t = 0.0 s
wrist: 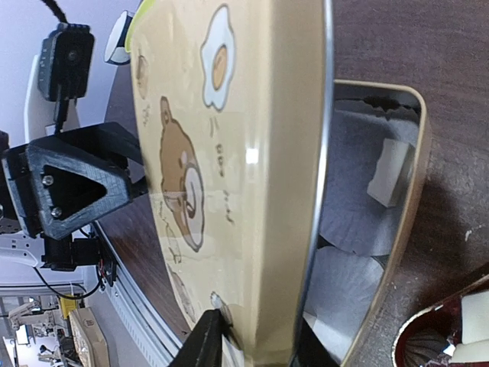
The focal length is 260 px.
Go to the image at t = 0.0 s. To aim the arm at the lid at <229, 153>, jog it 0.6 centimeters to the left and 6.8 centimeters up.
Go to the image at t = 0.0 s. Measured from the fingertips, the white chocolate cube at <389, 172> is 10.0 centimeters away.
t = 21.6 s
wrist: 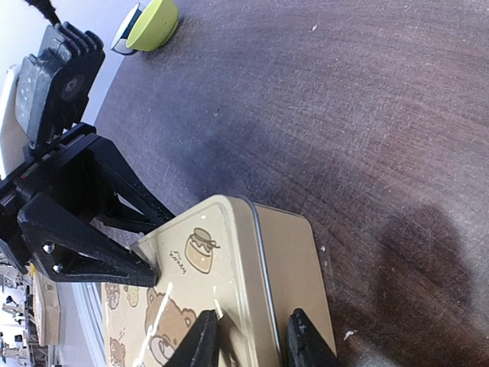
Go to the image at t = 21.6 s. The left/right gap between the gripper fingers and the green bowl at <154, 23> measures 14.4 centimeters to the left.
